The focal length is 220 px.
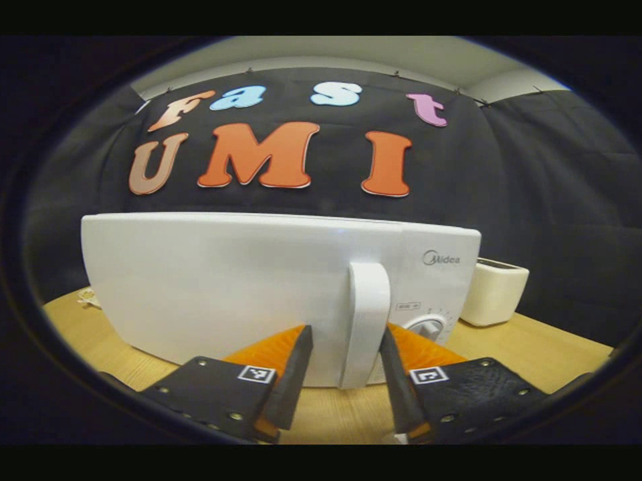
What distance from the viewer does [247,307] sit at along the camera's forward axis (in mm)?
131

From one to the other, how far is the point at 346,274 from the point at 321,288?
1.9 centimetres

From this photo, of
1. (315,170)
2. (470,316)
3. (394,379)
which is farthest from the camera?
(315,170)

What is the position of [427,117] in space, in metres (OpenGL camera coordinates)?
(0.413, 0.569, -0.645)

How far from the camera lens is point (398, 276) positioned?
13.1cm

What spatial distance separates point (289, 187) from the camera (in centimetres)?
63.8

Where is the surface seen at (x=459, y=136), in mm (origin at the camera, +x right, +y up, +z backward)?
(557, 496, -648)

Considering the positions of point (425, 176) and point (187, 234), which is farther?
point (425, 176)

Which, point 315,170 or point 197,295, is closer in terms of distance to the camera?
point 197,295

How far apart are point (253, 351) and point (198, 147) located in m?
0.783

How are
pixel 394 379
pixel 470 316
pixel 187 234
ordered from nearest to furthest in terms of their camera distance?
1. pixel 394 379
2. pixel 187 234
3. pixel 470 316

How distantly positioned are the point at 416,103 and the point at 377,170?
43.0cm

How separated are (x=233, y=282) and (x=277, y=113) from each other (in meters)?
0.721

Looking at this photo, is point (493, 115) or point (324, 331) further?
point (493, 115)

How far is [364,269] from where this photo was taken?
0.391ft

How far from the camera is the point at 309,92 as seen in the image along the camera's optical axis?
2.025 ft

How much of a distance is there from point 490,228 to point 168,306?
1007mm

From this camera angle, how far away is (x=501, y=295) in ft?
0.886

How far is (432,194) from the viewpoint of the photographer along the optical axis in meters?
0.665

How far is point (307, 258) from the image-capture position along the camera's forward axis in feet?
0.408

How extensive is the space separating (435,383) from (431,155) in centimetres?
81.0

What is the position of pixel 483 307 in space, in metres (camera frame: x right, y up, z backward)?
(0.292, -0.139, -0.287)

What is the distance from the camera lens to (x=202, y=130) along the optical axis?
1.964 ft
